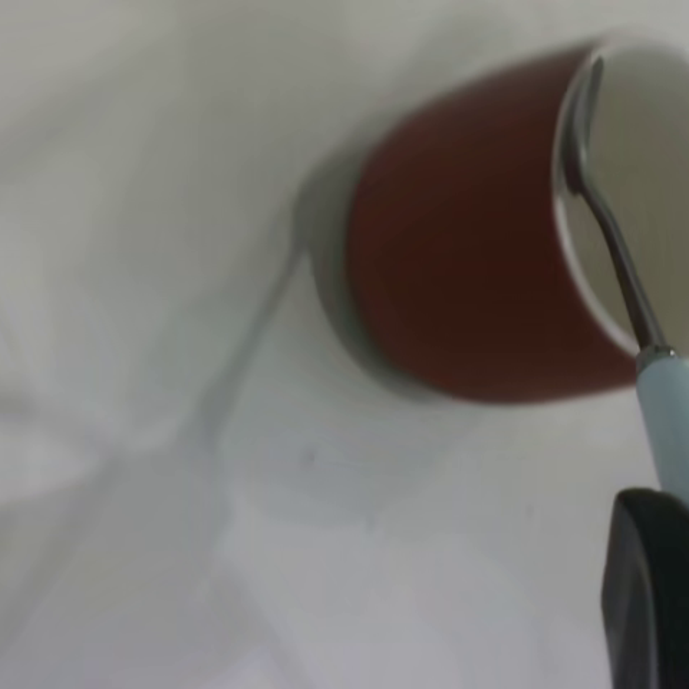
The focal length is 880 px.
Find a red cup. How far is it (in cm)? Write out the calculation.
Position in the image: (483, 293)
Endpoints: (502, 71), (604, 388)
Apparent size = √((604 − 502)² + (388 − 71)²) = 333 px
Physical size ≈ 8.3 cm
Distance = focal length × physical size ÷ apparent size = 880 × 8.3 ÷ 333 = 21.9 cm
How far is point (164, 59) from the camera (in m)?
0.243
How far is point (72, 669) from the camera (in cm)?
22.0
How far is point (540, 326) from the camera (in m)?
0.210
